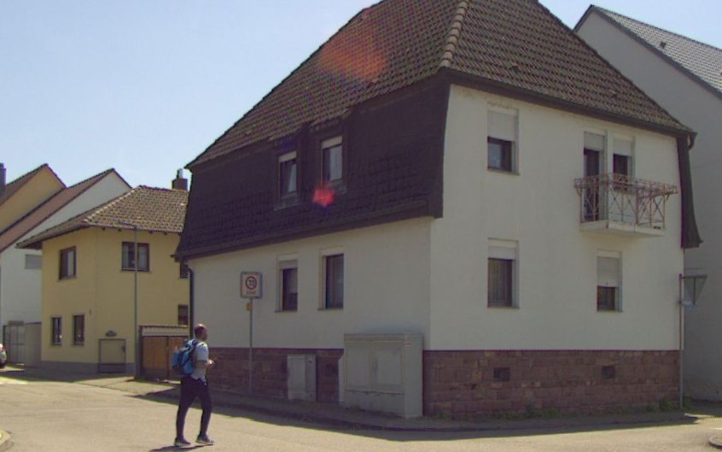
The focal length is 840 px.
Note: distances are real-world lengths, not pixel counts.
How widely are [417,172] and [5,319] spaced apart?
31.8m

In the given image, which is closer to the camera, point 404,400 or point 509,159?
point 404,400

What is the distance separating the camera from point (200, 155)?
25.5 meters

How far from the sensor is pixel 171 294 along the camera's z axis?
33.7 meters

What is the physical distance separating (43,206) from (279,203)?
2945 centimetres

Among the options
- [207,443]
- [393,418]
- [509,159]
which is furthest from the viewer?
[509,159]

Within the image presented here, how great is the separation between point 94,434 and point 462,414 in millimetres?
8103

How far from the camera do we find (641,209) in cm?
2210

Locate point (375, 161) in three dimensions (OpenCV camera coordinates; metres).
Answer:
(0.27, -1.33, 18.91)

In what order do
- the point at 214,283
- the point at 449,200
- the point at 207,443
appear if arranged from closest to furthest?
the point at 207,443 → the point at 449,200 → the point at 214,283

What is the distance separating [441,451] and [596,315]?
34.0ft

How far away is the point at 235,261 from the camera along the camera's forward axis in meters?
23.3

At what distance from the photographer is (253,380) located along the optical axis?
22.2 metres

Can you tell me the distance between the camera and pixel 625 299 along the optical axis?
21.5m

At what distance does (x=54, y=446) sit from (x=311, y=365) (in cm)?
963

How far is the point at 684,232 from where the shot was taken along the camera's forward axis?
22790 mm

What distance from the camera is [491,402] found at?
59.9 feet

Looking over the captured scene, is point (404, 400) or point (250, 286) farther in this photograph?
point (250, 286)

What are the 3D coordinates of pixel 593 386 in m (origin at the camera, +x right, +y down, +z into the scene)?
(5.58, 3.74, 20.47)

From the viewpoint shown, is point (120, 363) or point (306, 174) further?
point (120, 363)

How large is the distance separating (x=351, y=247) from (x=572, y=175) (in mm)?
5526

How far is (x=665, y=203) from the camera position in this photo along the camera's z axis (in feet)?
74.9

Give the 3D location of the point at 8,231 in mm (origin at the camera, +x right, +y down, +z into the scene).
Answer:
(-19158, 247, 44659)
